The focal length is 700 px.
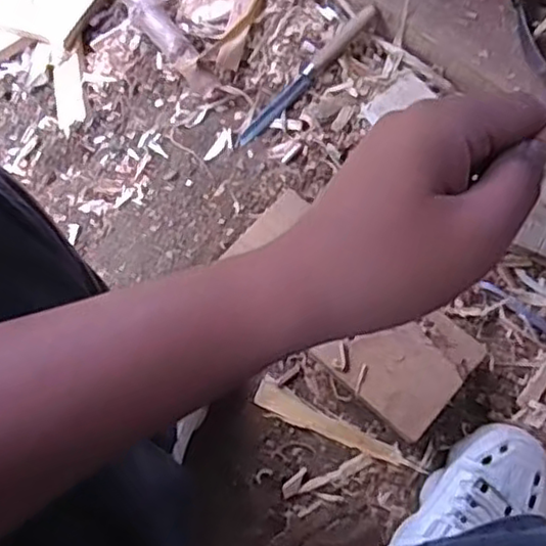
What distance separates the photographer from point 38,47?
966mm

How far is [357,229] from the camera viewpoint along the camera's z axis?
0.253m

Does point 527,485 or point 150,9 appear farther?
point 150,9

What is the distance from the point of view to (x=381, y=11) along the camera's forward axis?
2.674ft

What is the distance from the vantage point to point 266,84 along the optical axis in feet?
2.816

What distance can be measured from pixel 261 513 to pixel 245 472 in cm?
4.2

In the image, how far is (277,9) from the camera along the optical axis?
0.866 metres

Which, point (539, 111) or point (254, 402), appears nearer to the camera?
point (539, 111)

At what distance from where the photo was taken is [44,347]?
262 millimetres

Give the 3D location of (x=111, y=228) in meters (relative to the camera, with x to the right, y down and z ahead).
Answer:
(-0.193, -0.053, 0.824)

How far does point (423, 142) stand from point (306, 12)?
2.170ft

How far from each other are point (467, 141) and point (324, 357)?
0.473m

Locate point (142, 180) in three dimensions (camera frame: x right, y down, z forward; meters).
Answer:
(-0.159, -0.113, 0.838)

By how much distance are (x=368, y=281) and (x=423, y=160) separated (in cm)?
5.0

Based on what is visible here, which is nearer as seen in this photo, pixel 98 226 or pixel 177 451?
pixel 177 451

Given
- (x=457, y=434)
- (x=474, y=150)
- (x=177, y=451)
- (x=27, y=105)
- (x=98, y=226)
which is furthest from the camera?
(x=27, y=105)

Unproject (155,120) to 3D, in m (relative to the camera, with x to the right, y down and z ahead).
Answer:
(-0.149, -0.194, 0.867)

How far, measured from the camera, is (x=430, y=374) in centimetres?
71.1

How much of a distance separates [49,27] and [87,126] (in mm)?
202

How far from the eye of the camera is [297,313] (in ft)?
0.840

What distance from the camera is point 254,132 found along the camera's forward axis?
83.5 centimetres

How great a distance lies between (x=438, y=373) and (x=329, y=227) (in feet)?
1.605

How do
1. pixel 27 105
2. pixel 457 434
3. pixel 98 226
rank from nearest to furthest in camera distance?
pixel 457 434, pixel 98 226, pixel 27 105
